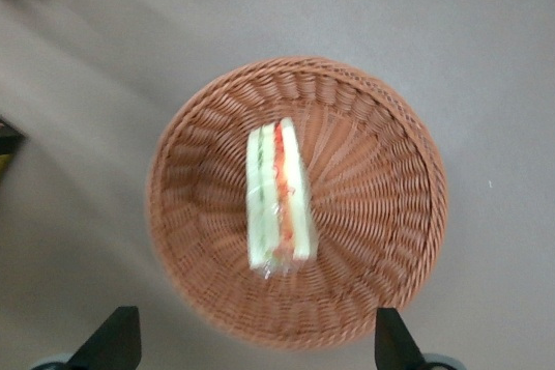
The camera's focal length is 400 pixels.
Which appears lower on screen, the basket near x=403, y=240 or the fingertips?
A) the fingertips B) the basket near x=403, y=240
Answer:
A
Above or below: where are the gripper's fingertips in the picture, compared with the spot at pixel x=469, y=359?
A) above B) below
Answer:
A
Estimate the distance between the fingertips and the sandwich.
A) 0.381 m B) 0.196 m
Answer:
B
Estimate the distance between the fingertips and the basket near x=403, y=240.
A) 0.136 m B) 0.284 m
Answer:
B
